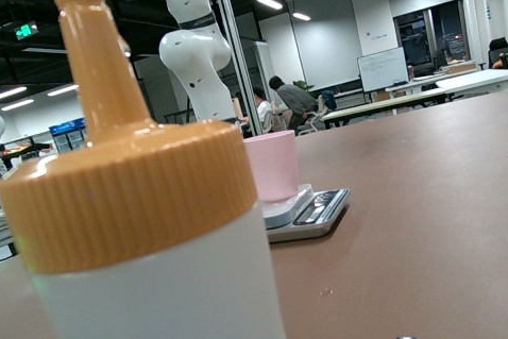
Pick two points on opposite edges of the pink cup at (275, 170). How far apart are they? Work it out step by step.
True size ~ 8.8 cm
Opposite edges: (268, 134), (281, 199)
Size in pixels = sqrt((281 - 268)**2 + (199 - 134)**2) = 66 px
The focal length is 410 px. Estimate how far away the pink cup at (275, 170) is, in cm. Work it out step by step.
Distance from the camera = focal length * true size / size in pixels = 410 * 8.8 / 66 = 54.7 cm
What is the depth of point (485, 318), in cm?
26.1
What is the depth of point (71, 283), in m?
0.08
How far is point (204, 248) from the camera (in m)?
0.08
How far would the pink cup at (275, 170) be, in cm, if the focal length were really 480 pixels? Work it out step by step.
Distance from the camera = focal length * true size / size in pixels = 480 * 8.8 / 66 = 64.0 cm
